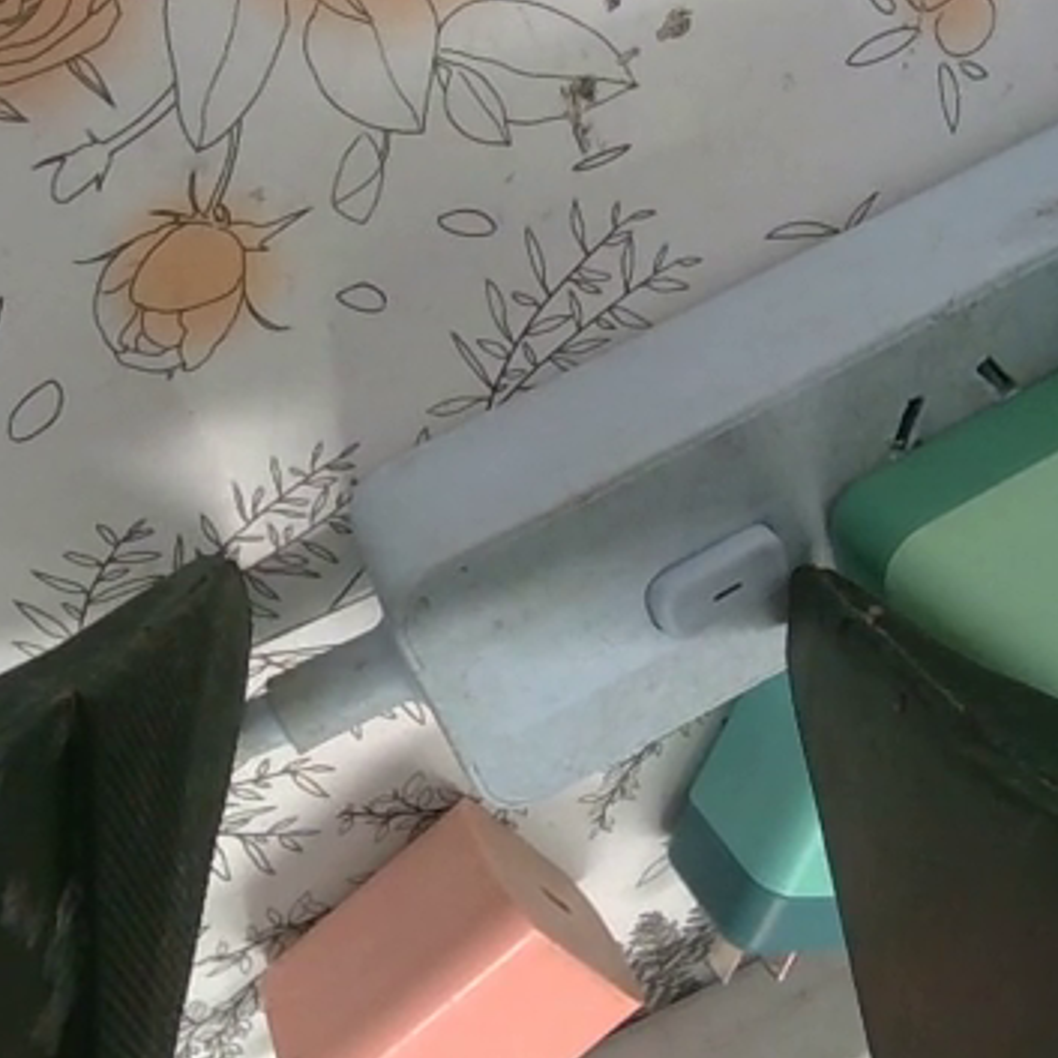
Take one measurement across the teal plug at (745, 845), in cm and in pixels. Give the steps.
Actual size ≈ 3.6 cm
Edges: (721, 731), (770, 957)
Size in pixels = sqrt((770 - 721)^2 + (957 - 731)^2) = 231 px
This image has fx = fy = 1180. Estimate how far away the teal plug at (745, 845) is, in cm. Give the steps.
Distance = focal length * actual size / size in pixels = 1180 * 3.6 / 231 = 18.4 cm
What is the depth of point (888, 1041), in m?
0.108
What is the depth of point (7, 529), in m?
0.139
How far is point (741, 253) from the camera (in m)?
0.161
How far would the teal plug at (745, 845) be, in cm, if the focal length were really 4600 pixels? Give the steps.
Distance = focal length * actual size / size in pixels = 4600 * 3.6 / 231 = 71.7 cm
